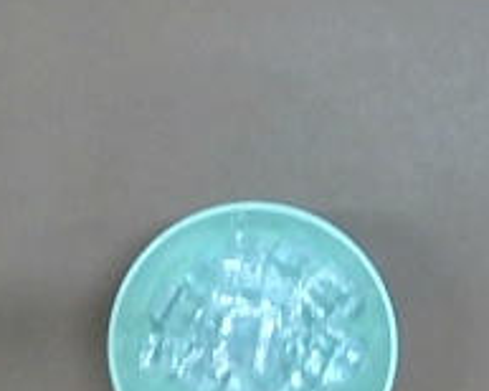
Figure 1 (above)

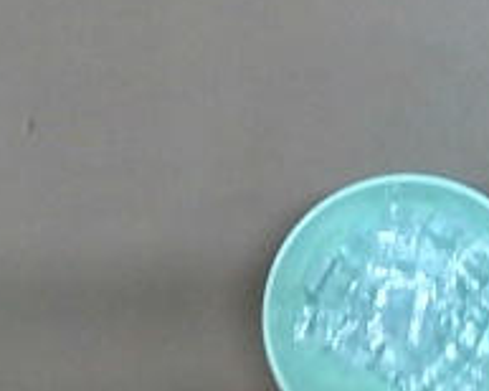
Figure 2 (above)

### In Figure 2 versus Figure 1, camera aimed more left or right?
left

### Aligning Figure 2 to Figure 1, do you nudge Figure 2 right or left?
left

